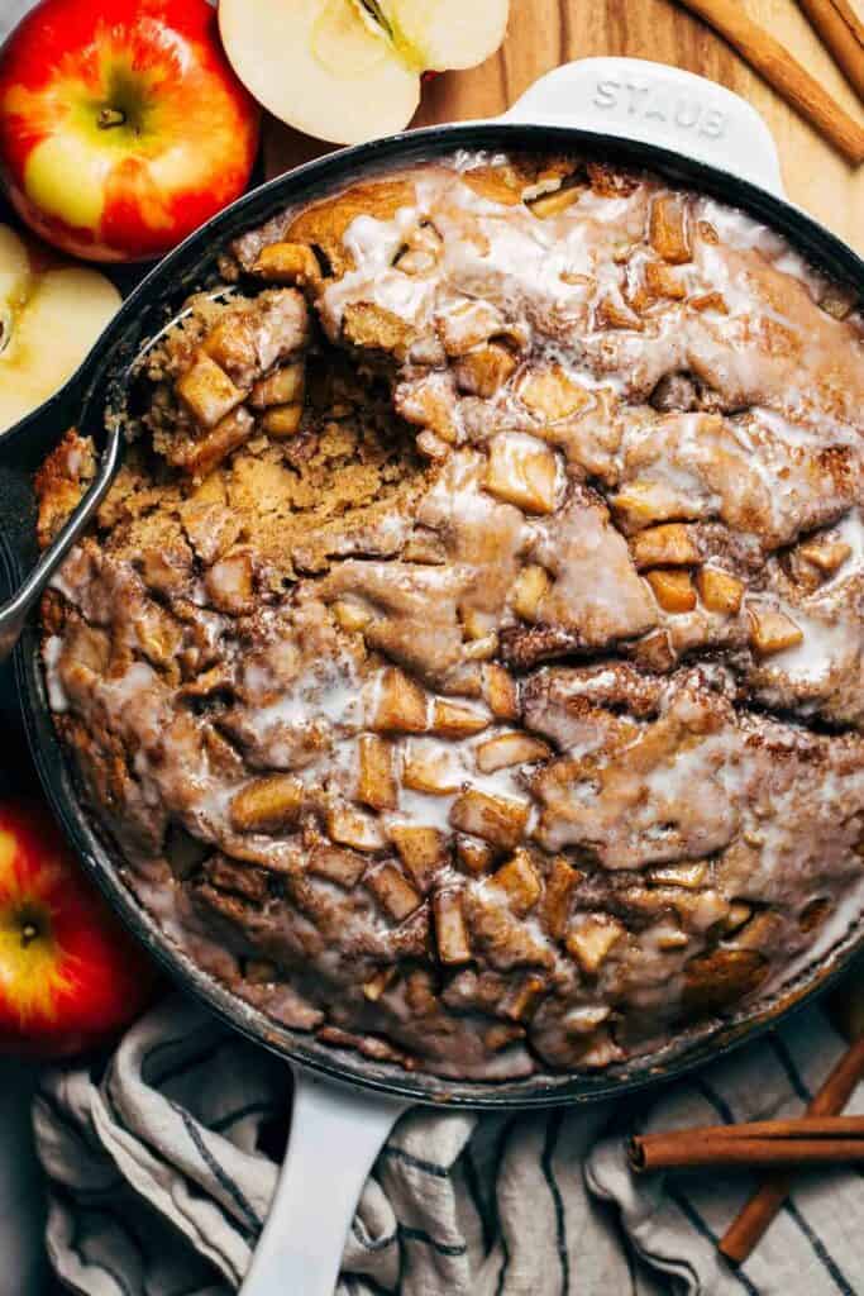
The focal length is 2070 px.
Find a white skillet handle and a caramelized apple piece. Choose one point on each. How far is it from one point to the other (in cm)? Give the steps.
White skillet handle: pixel (657, 113), depth ≈ 59.6 cm
Caramelized apple piece: pixel (721, 978), depth ≈ 58.6 cm
Offset across the image ≈ 24.8 cm
Depth offset = 59.6 - 58.6 = 1.0 cm
Distance = sqrt(offset across the image^2 + depth offset^2) = sqrt(24.8^2 + 1.0^2) = 24.8 cm
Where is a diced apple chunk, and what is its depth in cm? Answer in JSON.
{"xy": [559, 897], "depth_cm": 56.6}
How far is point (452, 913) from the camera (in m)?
0.56
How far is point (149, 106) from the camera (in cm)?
62.1
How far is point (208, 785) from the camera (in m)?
0.57
